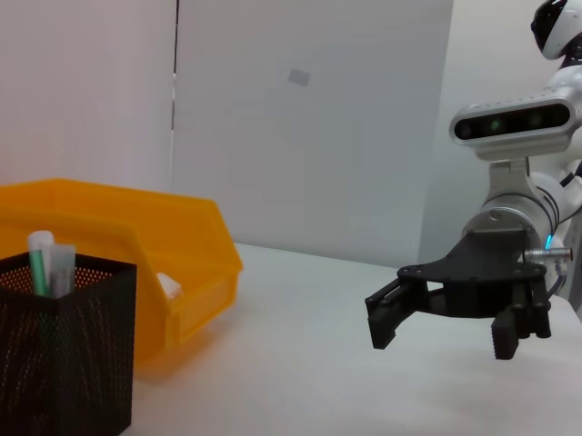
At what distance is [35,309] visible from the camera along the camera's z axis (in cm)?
28.3

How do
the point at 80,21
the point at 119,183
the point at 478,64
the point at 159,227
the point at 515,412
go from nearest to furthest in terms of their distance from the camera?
the point at 515,412, the point at 159,227, the point at 80,21, the point at 119,183, the point at 478,64

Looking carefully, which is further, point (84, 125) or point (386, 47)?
point (386, 47)

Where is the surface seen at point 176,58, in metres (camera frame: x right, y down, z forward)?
(-0.165, -0.248, 0.852)

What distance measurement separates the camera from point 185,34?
842 millimetres

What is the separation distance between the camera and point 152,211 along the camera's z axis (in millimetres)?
540

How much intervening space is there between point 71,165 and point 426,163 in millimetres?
471

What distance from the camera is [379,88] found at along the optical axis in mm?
784

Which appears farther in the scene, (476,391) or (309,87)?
(309,87)

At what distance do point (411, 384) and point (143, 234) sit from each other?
0.29 metres

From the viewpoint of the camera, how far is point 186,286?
535 mm

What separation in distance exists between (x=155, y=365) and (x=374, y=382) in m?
0.18

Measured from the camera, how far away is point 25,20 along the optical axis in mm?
568

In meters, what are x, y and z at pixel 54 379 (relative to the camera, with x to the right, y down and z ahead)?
(-0.119, 0.082, 0.287)

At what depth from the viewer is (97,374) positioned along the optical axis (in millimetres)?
318

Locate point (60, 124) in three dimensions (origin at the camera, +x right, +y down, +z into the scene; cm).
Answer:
(-25.5, -10.9, 63.6)

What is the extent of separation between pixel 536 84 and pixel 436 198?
60.1 centimetres

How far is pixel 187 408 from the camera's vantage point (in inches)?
15.45

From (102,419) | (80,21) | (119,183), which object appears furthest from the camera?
(119,183)

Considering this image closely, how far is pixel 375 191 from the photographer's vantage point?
81.0 cm

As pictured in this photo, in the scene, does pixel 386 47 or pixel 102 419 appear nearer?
pixel 102 419

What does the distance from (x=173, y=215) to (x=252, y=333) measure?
0.448 ft

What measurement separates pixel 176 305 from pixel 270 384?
9.8cm
